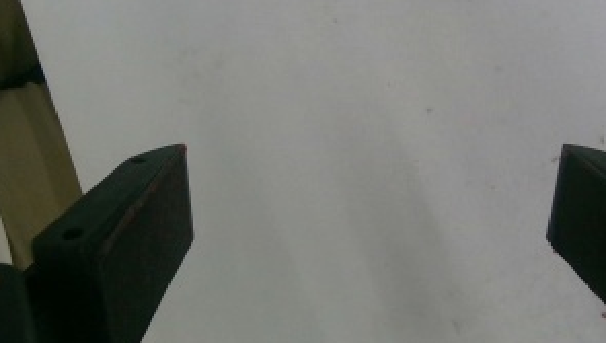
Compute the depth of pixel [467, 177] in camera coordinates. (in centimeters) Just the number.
18.8
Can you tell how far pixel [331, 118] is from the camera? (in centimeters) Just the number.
19.8
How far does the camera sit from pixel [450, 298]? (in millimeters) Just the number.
188
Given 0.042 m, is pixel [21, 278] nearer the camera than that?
No.
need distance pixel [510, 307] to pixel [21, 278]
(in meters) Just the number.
0.177
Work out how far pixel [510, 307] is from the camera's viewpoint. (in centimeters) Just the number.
18.4
